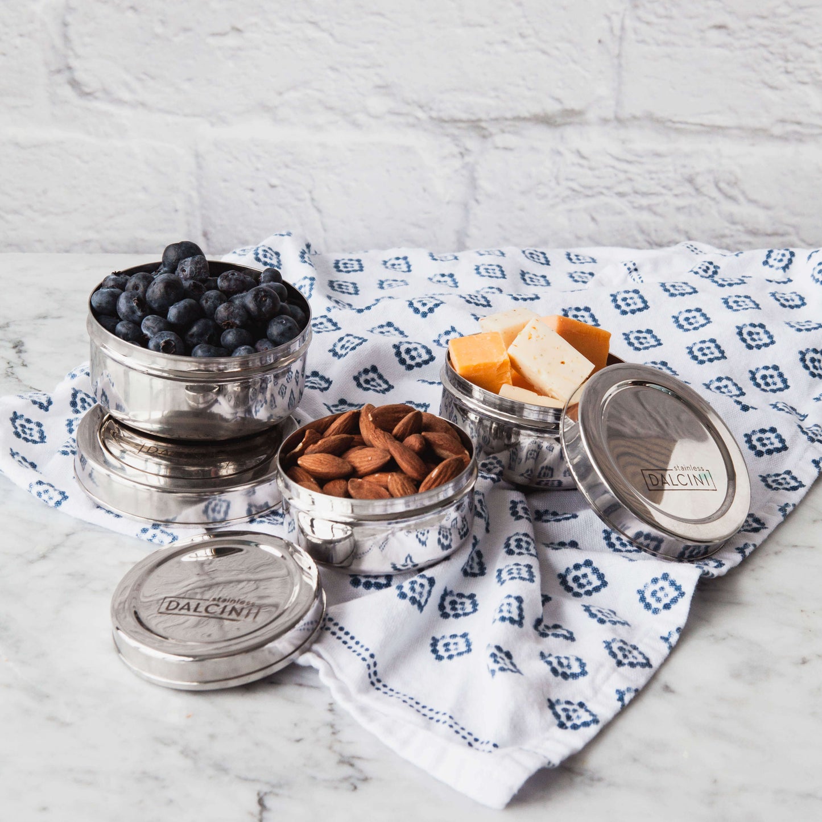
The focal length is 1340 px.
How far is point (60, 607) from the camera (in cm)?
52.5
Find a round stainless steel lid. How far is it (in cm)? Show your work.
Position in the image: (177, 473)
Edge pixels: (74, 463), (276, 484)
Apparent span = √((276 − 74)² + (484 − 463)²) = 203 px
Physical span ≈ 8.8 cm
Depth = focal length × physical span ÷ apparent span = 1340 × 8.8 ÷ 203 = 58.1 cm
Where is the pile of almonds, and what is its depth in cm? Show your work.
Position in the image: (376, 453)
Edge pixels: (283, 459), (463, 448)
Apparent span = √((463 − 283)² + (459 − 448)²) = 180 px
Physical span ≈ 7.4 cm
Depth = focal length × physical span ÷ apparent span = 1340 × 7.4 ÷ 180 = 55.1 cm
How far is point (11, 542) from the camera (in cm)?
55.9
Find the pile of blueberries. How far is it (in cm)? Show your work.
Position in the image: (198, 308)
Edge pixels: (91, 298), (306, 318)
Apparent span = √((306 − 91)² + (318 − 298)²) = 216 px
Physical span ≈ 9.1 cm
Depth = focal length × physical span ÷ apparent span = 1340 × 9.1 ÷ 216 = 56.5 cm
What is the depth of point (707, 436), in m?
0.590
